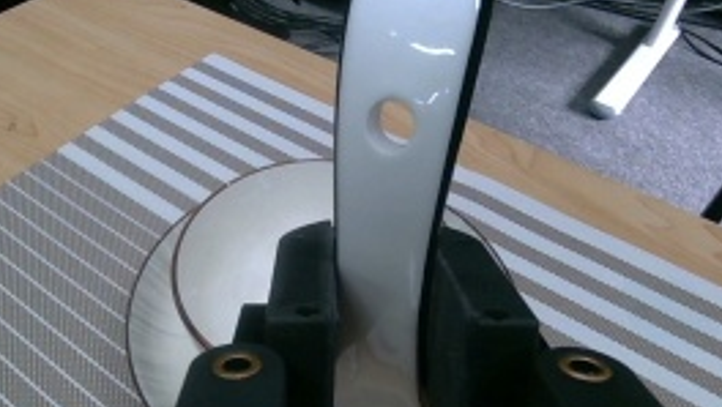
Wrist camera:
- closer one (the point at 190,99, the placemat at 12,277): the placemat at 12,277
- true distance the point at 414,331 to the point at 91,331: 0.24 meters
- depth at the point at 91,331: 0.29 meters
- the plate at 154,331 depth value: 0.26 meters
- lens-to-point at 373,239 distance: 0.09 meters
- the point at 293,165 depth (from camera): 0.27 meters
- depth reading for the point at 414,331: 0.09 meters
